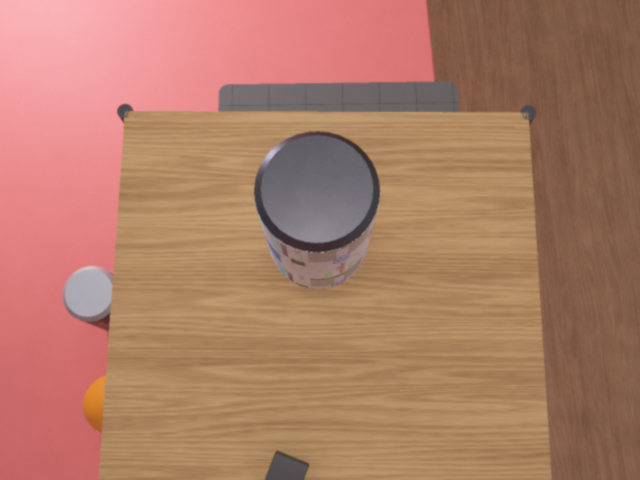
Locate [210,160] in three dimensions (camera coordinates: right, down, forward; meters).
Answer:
(-0.076, -0.055, 0.516)

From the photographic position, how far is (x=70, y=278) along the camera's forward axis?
27.65 inches

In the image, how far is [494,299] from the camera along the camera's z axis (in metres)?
0.49

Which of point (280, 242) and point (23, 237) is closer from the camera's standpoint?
point (280, 242)

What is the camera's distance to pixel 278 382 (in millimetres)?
481

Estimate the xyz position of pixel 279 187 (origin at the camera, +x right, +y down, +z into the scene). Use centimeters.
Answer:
(-2.1, -2.7, 38.4)

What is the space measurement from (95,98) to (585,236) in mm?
1200

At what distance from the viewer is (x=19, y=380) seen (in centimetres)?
81.1

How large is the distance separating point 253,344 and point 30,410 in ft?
1.42

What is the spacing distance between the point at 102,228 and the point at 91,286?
16.5cm

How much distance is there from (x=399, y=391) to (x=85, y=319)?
0.35 meters

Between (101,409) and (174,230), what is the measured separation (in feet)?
1.07

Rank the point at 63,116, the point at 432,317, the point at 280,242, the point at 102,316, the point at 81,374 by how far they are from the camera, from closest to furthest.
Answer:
the point at 280,242 → the point at 432,317 → the point at 102,316 → the point at 81,374 → the point at 63,116

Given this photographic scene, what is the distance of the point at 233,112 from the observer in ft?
1.72

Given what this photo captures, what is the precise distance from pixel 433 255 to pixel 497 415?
11.1 centimetres

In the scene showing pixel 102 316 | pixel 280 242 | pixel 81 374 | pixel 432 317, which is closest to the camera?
pixel 280 242

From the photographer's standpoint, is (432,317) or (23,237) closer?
(432,317)

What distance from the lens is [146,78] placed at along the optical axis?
893 mm

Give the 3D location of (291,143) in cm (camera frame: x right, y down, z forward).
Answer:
(-1.5, -5.1, 38.9)

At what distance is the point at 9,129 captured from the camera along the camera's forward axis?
879mm

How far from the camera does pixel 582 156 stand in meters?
1.74

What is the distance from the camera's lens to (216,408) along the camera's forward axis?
1.566 ft

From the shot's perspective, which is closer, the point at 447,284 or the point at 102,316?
the point at 447,284
